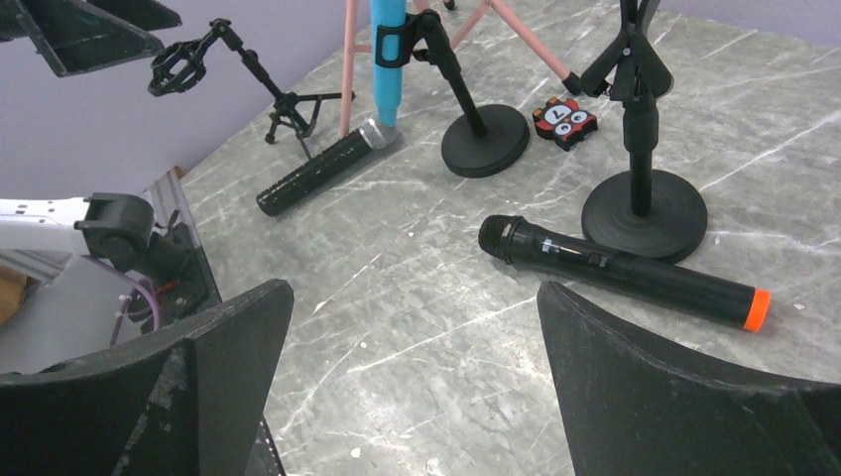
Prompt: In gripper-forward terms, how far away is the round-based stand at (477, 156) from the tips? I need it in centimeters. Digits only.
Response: 33.7

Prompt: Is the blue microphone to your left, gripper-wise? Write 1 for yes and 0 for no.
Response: 1

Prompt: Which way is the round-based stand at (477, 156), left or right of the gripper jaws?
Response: right

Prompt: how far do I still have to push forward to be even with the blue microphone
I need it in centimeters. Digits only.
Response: 35.4

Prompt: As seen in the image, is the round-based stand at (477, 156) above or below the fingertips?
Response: above

